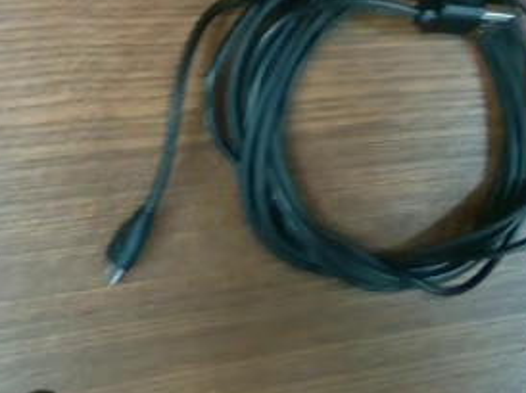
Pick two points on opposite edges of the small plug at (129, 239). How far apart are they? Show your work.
Real span ≈ 3.0 cm
Opposite edges: (107, 284), (147, 205)
Apparent span = sqrt((147 - 107)^2 + (284 - 205)^2) = 89 px
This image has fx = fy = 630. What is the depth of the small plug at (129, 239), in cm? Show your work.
Distance = focal length * real span / apparent span = 630 * 3.0 / 89 = 21.2 cm
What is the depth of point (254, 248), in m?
0.219
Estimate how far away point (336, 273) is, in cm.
22.1
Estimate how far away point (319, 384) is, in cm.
23.2
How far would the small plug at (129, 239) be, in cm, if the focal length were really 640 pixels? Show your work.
Distance = focal length * real span / apparent span = 640 * 3.0 / 89 = 21.6 cm
